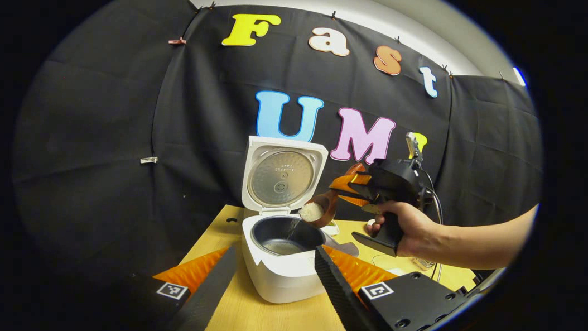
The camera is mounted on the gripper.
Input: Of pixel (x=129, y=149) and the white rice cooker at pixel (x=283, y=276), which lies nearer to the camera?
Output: The white rice cooker at pixel (x=283, y=276) is closest.
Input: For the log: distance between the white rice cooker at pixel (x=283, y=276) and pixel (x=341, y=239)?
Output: Straight line: 50.2 cm.
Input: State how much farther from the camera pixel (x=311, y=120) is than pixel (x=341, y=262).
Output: Around 73.7 cm, I think.
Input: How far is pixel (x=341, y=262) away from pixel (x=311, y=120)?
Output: Around 80.9 cm, point to point.
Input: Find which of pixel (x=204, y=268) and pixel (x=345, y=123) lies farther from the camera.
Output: Pixel (x=345, y=123) is deeper.
